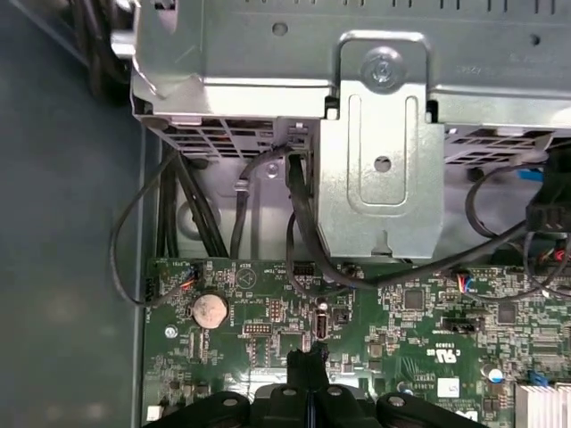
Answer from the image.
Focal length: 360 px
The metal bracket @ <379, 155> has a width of 48 mm.
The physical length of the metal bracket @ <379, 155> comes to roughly 86 mm.
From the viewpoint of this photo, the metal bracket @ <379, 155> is 136 mm away.
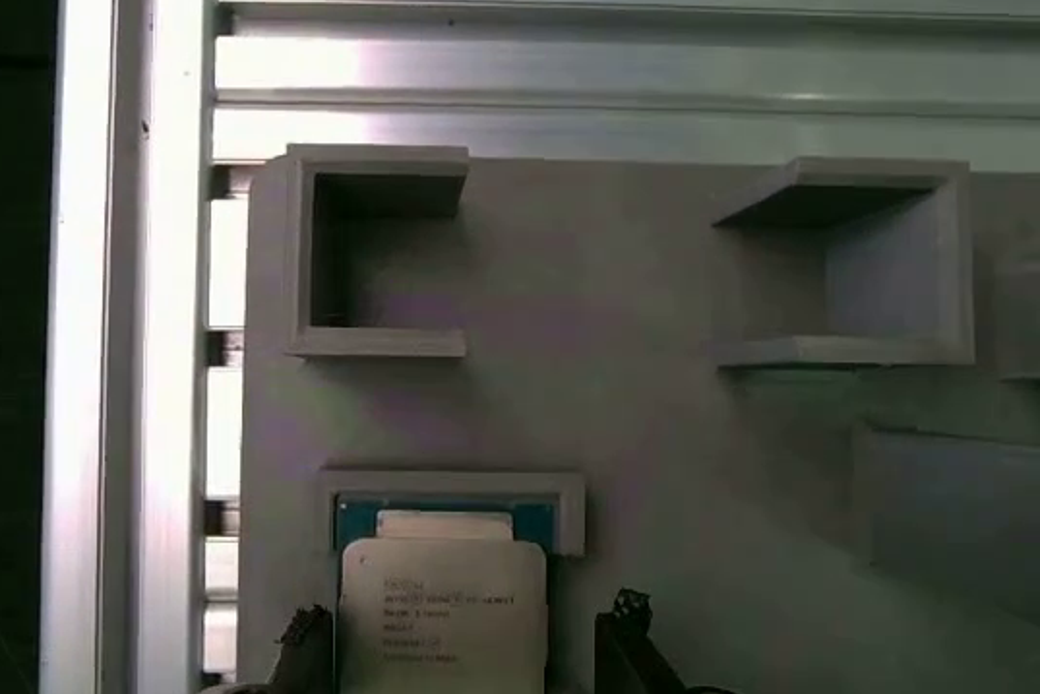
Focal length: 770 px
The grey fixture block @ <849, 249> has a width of 47 mm.
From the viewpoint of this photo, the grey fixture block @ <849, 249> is 168 mm away.
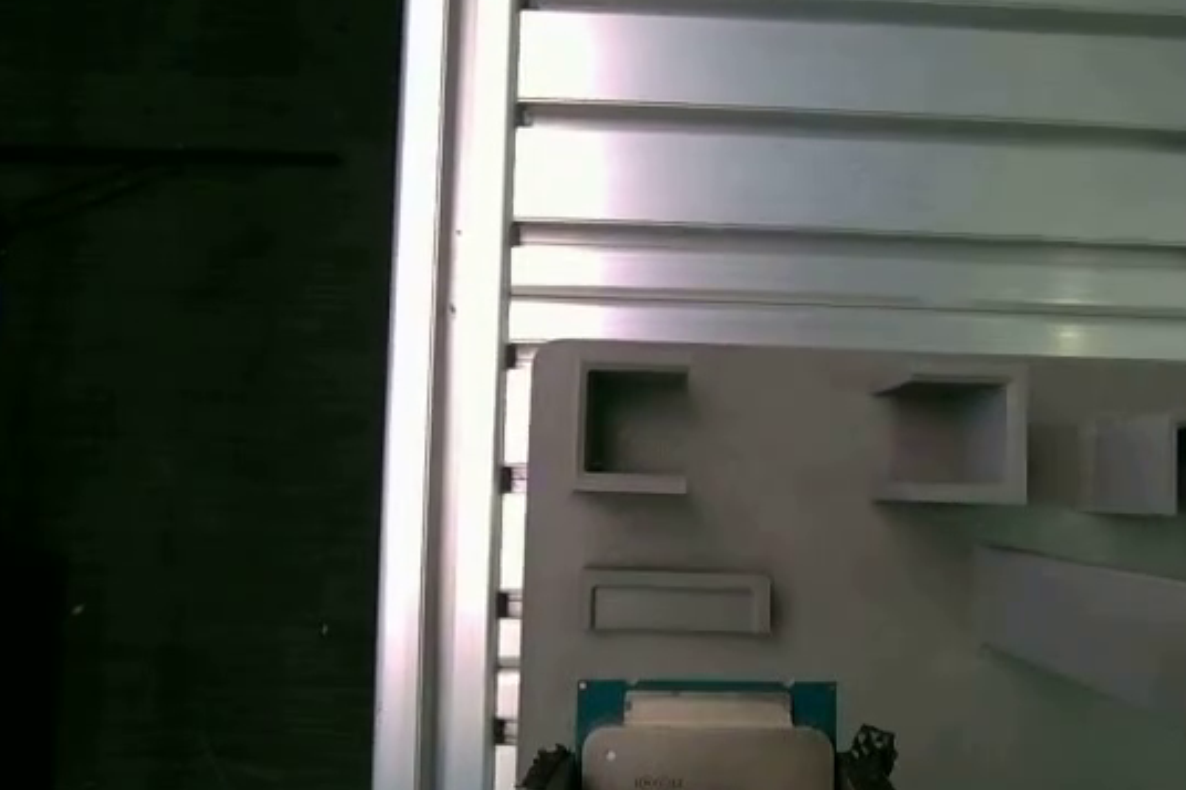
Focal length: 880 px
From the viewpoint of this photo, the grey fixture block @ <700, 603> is 264 mm away.
